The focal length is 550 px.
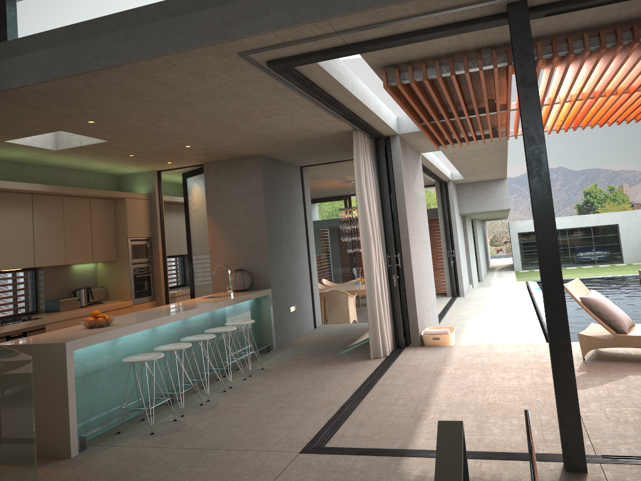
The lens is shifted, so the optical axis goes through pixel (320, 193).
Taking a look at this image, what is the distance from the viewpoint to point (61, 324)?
278 inches

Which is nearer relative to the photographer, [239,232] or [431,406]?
[431,406]

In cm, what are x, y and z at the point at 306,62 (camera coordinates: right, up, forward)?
(-11, 102, 430)

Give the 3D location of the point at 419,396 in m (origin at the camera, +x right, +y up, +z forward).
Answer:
(0.94, -1.92, 5.27)

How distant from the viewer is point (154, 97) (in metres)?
5.00

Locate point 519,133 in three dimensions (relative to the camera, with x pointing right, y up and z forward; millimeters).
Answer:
(2848, 873, 7928)

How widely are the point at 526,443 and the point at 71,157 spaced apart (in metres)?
6.35

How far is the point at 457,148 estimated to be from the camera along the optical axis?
9699 millimetres

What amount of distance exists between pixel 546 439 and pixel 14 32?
557cm

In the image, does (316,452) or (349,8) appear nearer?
(349,8)

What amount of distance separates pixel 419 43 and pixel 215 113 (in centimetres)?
242

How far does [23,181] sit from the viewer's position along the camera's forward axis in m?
7.51

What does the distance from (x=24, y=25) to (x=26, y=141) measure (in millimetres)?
1807

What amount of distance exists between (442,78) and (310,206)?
6.05 metres

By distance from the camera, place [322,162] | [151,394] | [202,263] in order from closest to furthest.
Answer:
1. [151,394]
2. [202,263]
3. [322,162]

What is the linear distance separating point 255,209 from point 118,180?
102 inches

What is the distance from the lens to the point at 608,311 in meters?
6.01

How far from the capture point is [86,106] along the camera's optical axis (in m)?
5.10

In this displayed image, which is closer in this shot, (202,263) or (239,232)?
(239,232)

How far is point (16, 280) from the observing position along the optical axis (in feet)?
24.3

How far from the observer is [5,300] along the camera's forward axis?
721 centimetres

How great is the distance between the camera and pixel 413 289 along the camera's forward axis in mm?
7675

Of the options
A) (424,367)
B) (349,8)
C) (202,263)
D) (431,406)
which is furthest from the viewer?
(202,263)
